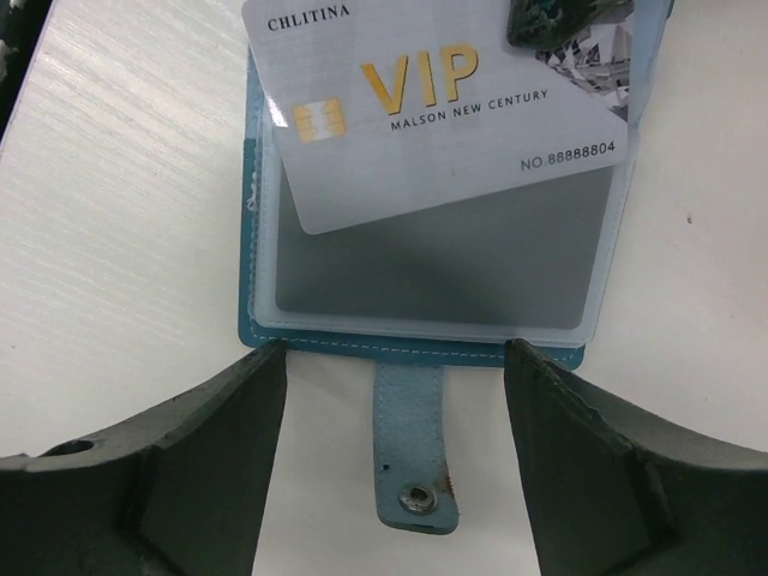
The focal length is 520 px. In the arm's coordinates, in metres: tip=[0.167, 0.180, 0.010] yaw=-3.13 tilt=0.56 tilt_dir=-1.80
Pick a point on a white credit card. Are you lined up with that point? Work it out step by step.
White credit card: pixel (429, 117)
Spot straight below the gripper: (393, 348)
Error right in the image ≈ 0.009 m
Error up in the image ≈ 0.063 m
Image right, in the arm's axes = (cos(yaw), sin(yaw)) = (cos(-3.13), sin(-3.13)) = (-1.000, -0.012)
Image up, in the arm's axes = (-sin(yaw), cos(yaw)) = (0.012, -1.000)
Move = error right · image right + error up · image up = 0.009 · (-1.000, -0.012) + 0.063 · (0.012, -1.000) = (-0.008, -0.063) m
Target = tip + move = (0.167, 0.180) + (-0.008, -0.063) = (0.159, 0.117) m
Distance to move = √((-0.008)² + (-0.063)²) = 0.064 m
Lined up (within 0.02 m)? 0.064 ≥ 0.02, so no
